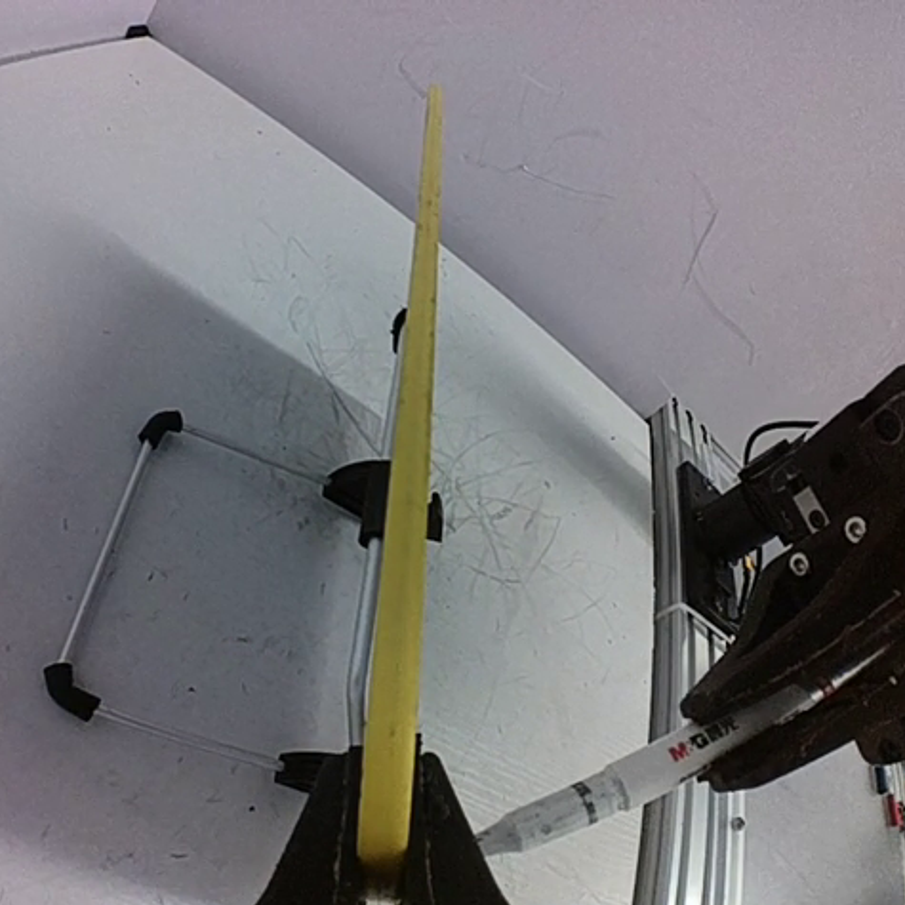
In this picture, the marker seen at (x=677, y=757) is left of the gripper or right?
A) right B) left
A) right
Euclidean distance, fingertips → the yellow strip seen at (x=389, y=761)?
29 millimetres
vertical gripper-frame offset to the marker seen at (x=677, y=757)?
Down: 5 millimetres
